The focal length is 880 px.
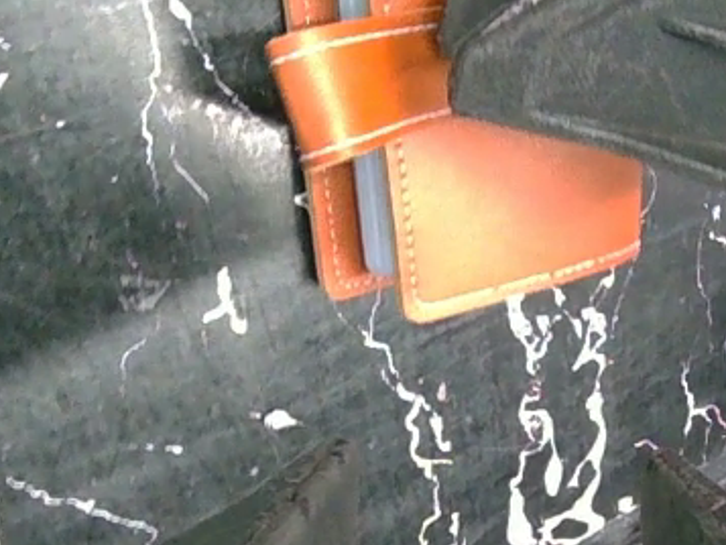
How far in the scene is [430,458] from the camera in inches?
9.56

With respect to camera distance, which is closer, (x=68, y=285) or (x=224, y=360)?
(x=68, y=285)

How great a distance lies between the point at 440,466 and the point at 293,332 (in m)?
0.067

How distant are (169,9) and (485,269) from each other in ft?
0.257

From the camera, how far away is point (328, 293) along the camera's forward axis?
0.675 feet

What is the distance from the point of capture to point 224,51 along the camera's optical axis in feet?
0.591

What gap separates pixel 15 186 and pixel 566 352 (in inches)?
5.95

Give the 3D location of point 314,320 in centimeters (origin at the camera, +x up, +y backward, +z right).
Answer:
(-1.1, -21.0, -1.1)

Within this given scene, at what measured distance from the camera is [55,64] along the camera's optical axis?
0.168 metres

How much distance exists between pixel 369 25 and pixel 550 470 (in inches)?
6.35

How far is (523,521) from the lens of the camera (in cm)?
27.1

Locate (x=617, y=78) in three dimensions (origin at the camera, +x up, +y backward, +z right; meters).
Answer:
(0.032, -0.143, 0.042)

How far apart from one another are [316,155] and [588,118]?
50mm

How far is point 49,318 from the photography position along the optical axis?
183 millimetres

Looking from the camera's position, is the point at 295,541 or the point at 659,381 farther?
the point at 659,381

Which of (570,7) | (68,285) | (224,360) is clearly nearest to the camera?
(570,7)

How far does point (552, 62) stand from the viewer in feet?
0.464

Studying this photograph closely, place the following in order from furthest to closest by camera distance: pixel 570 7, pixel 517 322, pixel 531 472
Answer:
pixel 531 472 → pixel 517 322 → pixel 570 7

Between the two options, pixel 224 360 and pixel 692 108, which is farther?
pixel 224 360

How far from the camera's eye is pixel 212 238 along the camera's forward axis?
0.630ft

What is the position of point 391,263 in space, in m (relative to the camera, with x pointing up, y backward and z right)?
(0.002, -0.187, 0.007)

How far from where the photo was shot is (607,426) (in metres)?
0.274
